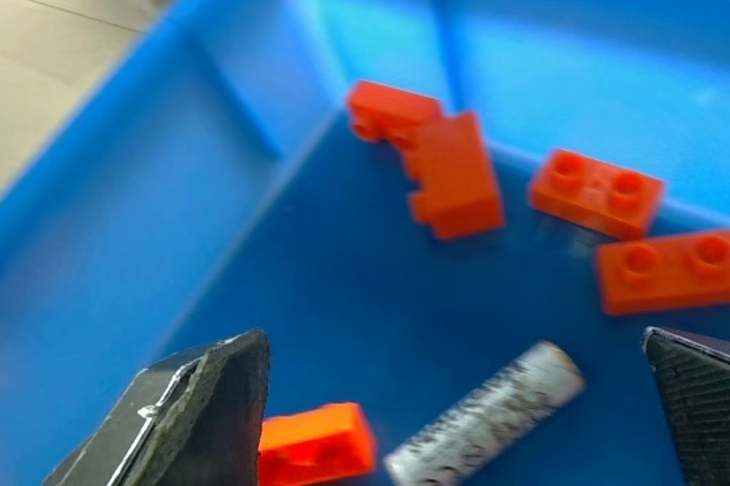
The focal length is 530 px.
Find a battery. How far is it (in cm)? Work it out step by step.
Pixel: (500, 412)
Edges: (464, 397), (503, 450)
Apparent size = √((503 - 464)² + (450 - 397)²) = 66 px
Real size ≈ 1.4 cm
Depth = focal length × real size / apparent size = 530 × 1.4 / 66 = 11.2 cm
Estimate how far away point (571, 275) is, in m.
0.136
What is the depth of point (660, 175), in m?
0.134
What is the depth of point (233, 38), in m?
0.143
